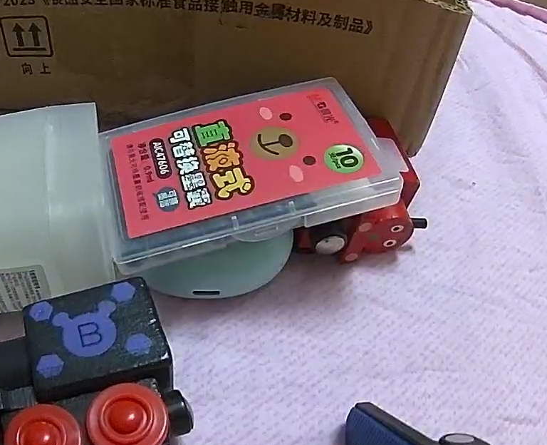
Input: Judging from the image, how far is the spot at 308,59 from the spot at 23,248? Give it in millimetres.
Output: My estimate is 119 mm.
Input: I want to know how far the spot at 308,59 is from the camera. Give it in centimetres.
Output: That's 18.8 cm.
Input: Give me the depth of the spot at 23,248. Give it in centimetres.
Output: Around 13.1 cm.
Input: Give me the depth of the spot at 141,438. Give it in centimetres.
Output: 11.0 cm from the camera.
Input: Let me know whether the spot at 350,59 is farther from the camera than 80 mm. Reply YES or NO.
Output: YES
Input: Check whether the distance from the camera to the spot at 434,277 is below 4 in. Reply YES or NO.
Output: NO
